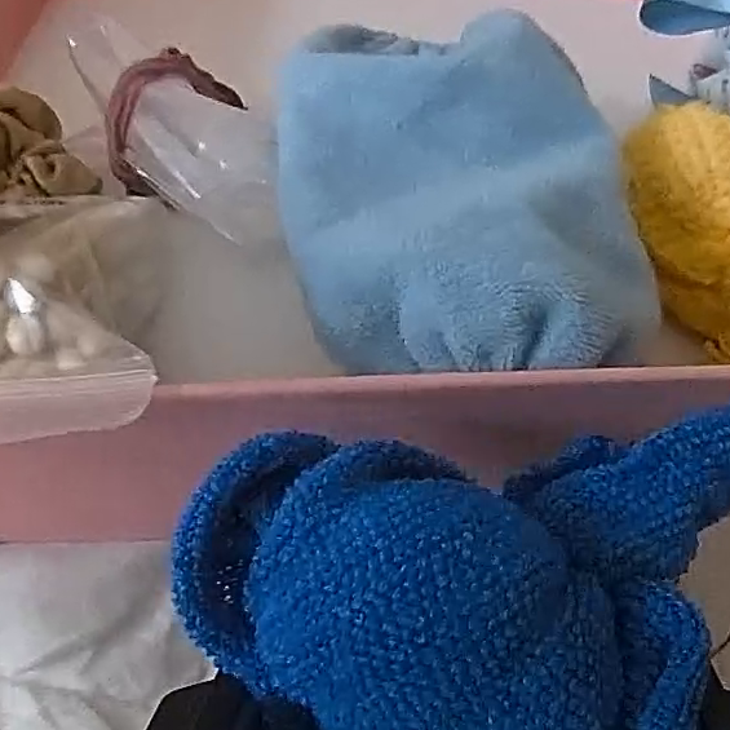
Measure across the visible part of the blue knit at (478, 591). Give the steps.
Actual span ≈ 6.3 cm
Edges: (193, 495), (707, 668)
Apparent span = √((707 − 193)² + (668 − 495)²) = 542 px
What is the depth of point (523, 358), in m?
0.12
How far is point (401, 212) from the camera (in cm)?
13.9
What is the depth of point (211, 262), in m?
0.19
